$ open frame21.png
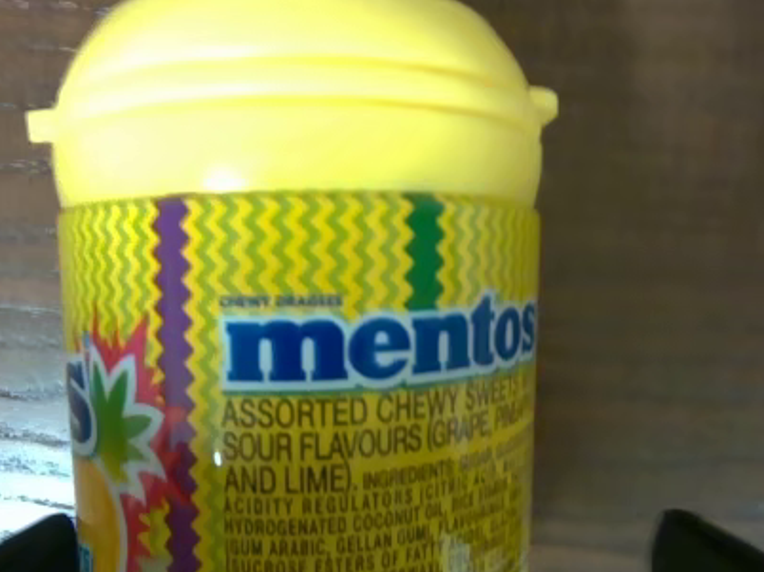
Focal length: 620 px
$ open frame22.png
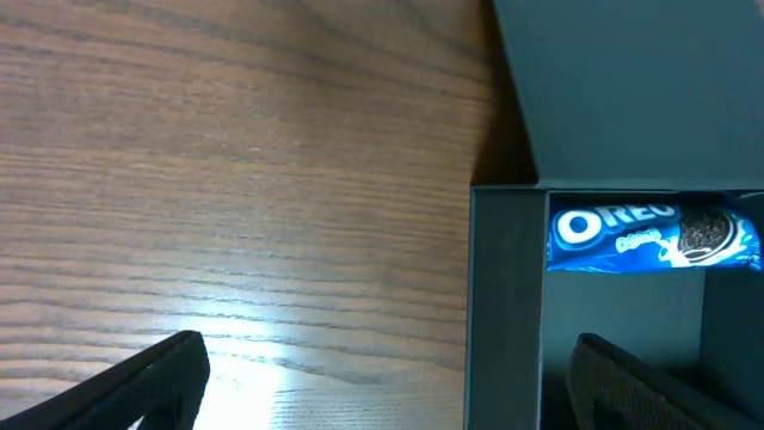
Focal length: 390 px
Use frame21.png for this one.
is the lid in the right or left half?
Left.
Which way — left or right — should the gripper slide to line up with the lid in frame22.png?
Right.
